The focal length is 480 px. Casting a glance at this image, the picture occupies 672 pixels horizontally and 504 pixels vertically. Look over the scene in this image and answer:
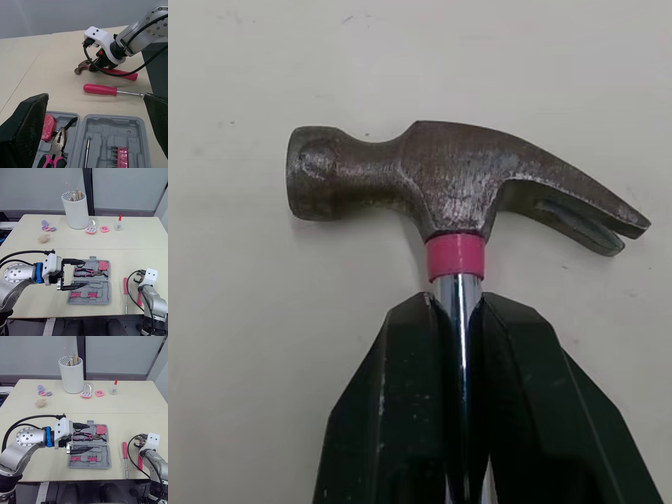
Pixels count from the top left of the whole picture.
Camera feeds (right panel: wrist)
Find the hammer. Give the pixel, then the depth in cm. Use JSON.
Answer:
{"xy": [456, 196], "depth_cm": 9.9}

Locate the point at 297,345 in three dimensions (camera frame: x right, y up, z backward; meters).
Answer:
(-0.027, -0.020, -0.101)

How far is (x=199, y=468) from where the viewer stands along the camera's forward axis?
0.302 feet

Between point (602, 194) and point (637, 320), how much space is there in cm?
3.0

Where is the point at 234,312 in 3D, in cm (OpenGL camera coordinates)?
(-4.1, -1.3, -10.3)

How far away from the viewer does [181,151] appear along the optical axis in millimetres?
115

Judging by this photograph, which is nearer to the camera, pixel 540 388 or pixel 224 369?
pixel 540 388

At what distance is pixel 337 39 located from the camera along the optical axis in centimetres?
12.9

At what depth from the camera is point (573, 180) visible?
103mm

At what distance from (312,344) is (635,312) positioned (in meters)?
0.074

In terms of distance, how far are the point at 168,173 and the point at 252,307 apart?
1.59 inches

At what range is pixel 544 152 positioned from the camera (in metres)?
0.104

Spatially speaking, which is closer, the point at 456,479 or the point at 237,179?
the point at 456,479

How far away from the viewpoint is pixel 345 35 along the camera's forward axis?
0.424ft

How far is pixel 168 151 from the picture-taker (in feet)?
0.378

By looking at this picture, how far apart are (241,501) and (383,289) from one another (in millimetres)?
52

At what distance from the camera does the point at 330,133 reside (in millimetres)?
104
